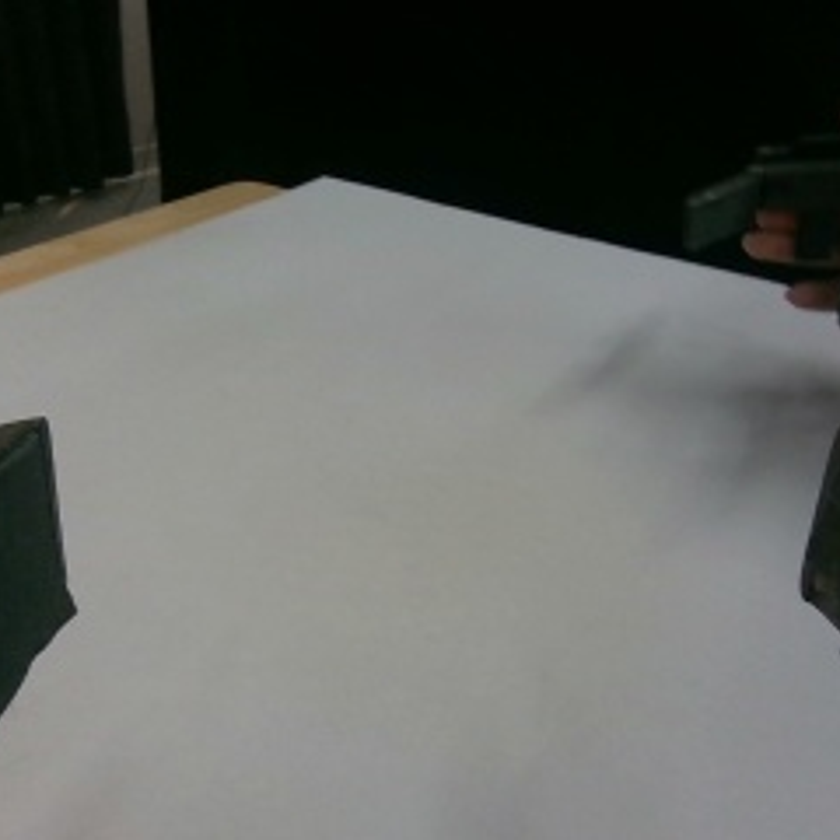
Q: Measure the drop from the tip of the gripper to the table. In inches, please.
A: 5.4
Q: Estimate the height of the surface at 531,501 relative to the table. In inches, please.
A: 0.0
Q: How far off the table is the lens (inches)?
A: 8.1
